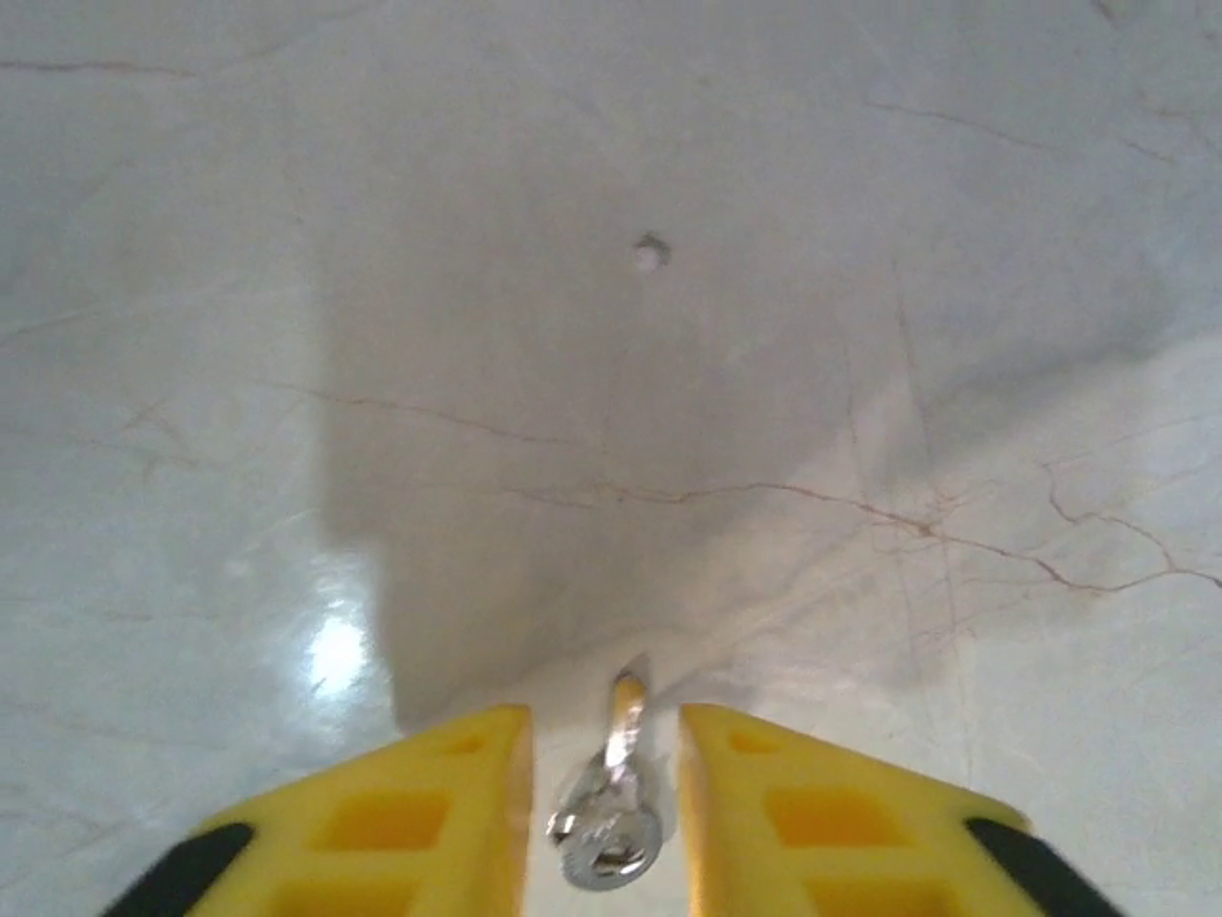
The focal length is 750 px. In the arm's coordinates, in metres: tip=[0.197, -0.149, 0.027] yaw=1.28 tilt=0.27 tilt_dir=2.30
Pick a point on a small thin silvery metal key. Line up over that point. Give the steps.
Small thin silvery metal key: at (611, 812)
Where the gripper would land: (591, 688)
Offset right in the image ≈ 0.003 m
Offset up in the image ≈ -0.021 m
Image right, in the arm's axes = (cos(yaw), sin(yaw)) = (cos(1.28), sin(1.28)) = (0.287, 0.958)
Image up, in the arm's axes = (-sin(yaw), cos(yaw)) = (-0.958, 0.287)
Move = offset right × image right + offset up × image up = 0.003 × (0.287, 0.958) + (-0.021) × (-0.958, 0.287) = (0.021, -0.003) m
New position = tip + move = (0.197, -0.149) + (0.021, -0.003) = (0.218, -0.152) m
Distance to move = √(0.021² + (-0.003)²) = 0.021 m
Lined up to begin with (within 0.02 m)? 0.021 ≥ 0.02, so no
